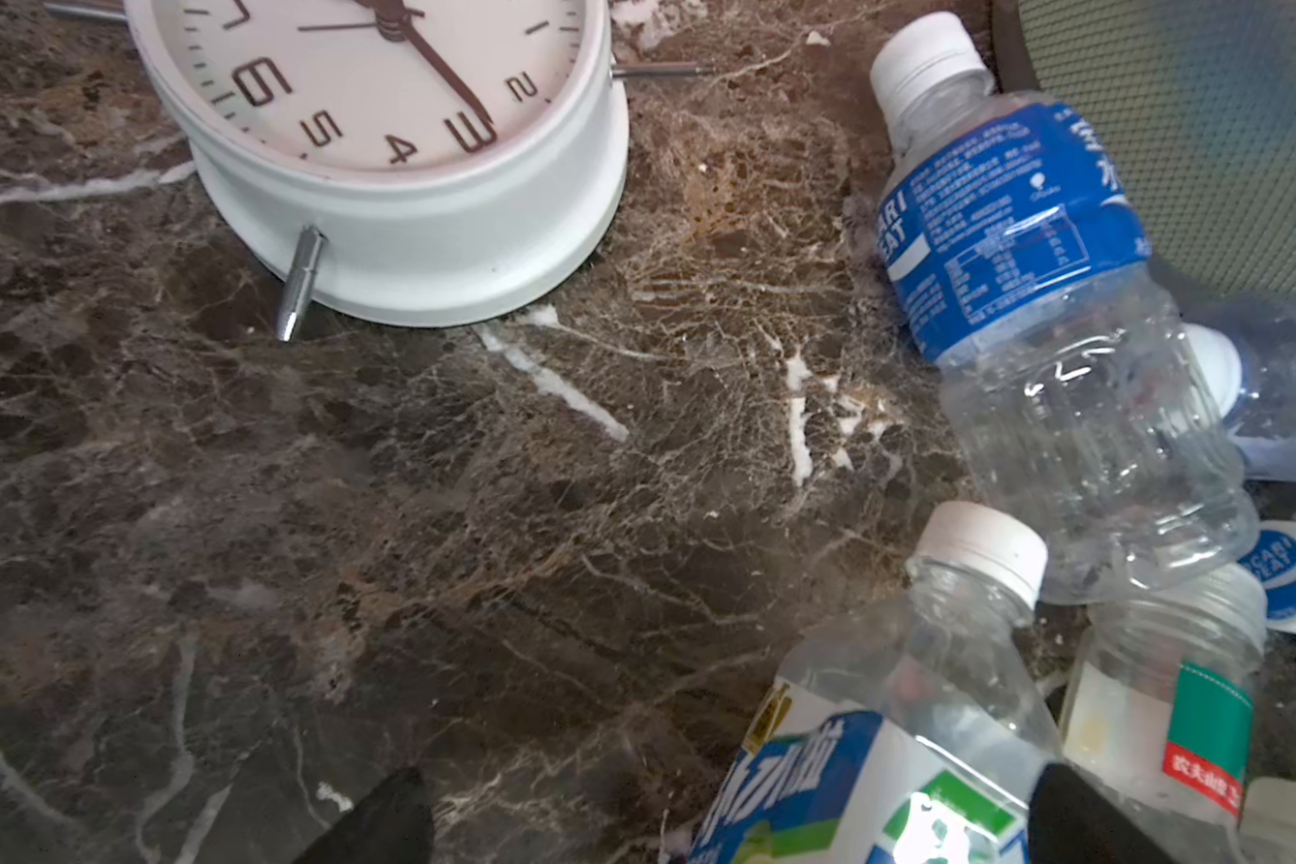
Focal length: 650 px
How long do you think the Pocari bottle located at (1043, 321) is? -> 16.1 centimeters.
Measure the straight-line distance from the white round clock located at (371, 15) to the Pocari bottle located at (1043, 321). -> 17.8 centimeters.
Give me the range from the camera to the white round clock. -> 15.6 centimeters.
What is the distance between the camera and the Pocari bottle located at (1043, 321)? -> 16.5 centimeters.
